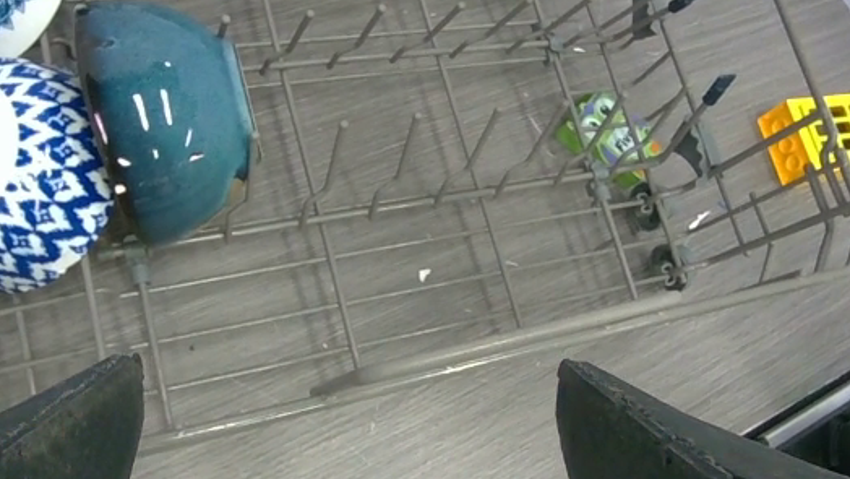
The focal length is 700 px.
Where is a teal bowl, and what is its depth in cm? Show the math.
Location: (161, 77)
Edges: (143, 3), (198, 227)
Span in pixels = √((198 - 143)² + (227 - 3)²) = 231 px
True span ≈ 10.6 cm
Depth = focal length · true span / span in pixels = 700 · 10.6 / 231 = 32.1 cm
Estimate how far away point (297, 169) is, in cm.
46.1
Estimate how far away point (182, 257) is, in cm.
42.5
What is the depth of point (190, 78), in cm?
31.2
